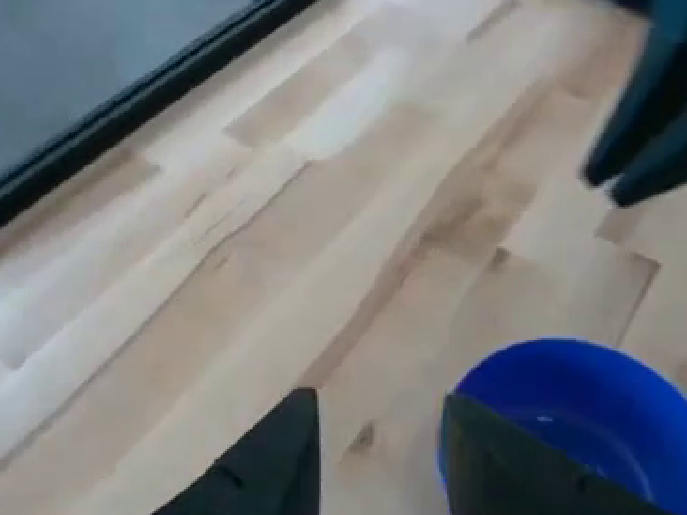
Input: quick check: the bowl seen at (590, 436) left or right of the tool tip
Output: right
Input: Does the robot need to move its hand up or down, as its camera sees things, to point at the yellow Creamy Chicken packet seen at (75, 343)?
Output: no yellow Creamy Chicken packet in this image
